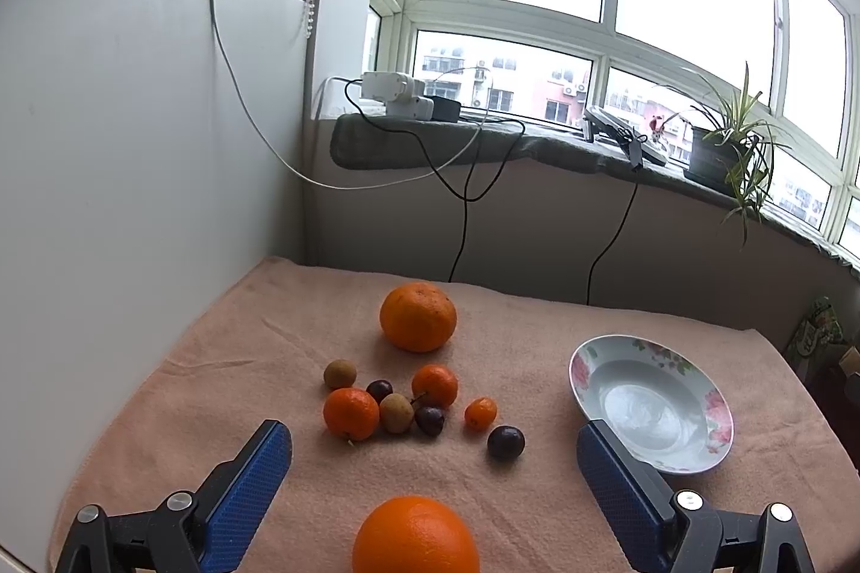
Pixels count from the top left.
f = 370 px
Is the big tangerine at x=418, y=317 less likely than the dark plum to fit entirely within the robot hand?
Yes
An arrow drawn on the photo from the dark plum to the mandarin at x=350, y=413 points which way horizontally, left or right?
Left
Claim one: the big tangerine at x=418, y=317 is bigger than the dark plum. Claim two: the dark plum is bigger than the big tangerine at x=418, y=317. Which claim is false, claim one or claim two?
Claim two
If they were matching objects, which would take up more pixels in this wrist-camera shot, the very small orange fruit at x=479, y=413 or the large orange at x=415, y=561?
The large orange
